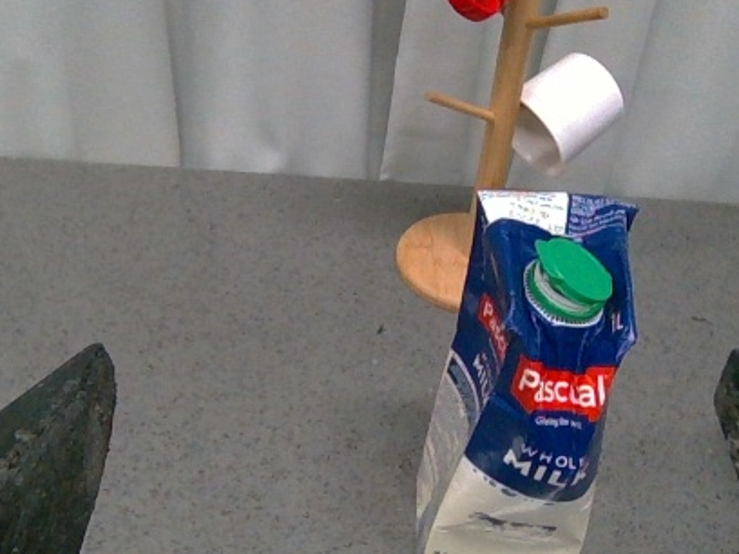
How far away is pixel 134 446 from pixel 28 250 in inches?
9.33

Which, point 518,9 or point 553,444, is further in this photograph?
point 518,9

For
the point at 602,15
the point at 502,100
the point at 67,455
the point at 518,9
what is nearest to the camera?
the point at 67,455

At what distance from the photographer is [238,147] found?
69.8 centimetres

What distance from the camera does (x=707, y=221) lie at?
2.295 feet

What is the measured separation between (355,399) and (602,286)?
9.33 inches

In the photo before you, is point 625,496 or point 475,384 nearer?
point 475,384

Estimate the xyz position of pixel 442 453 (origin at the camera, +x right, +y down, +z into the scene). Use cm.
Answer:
(3.7, 9.0, 37.8)

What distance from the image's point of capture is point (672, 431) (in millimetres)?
476

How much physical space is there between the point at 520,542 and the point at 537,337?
0.405ft

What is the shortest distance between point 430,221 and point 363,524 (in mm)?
304

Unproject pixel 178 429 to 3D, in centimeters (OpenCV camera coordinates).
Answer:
(-11.6, 9.3, 44.1)

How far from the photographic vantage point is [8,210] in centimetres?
62.0

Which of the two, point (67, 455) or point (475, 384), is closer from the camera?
point (67, 455)

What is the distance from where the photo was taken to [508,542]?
0.341 metres

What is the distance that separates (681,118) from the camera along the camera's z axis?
0.678m

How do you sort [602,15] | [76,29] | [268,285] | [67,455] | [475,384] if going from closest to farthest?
[67,455] < [475,384] < [602,15] < [268,285] < [76,29]

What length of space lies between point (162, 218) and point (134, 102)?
0.122 m

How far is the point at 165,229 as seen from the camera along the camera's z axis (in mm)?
615

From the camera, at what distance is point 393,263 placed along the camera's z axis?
0.601 metres

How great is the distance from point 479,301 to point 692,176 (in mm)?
491

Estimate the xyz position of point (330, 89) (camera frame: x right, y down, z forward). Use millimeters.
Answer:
(-36, -172, 655)

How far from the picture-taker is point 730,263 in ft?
2.111
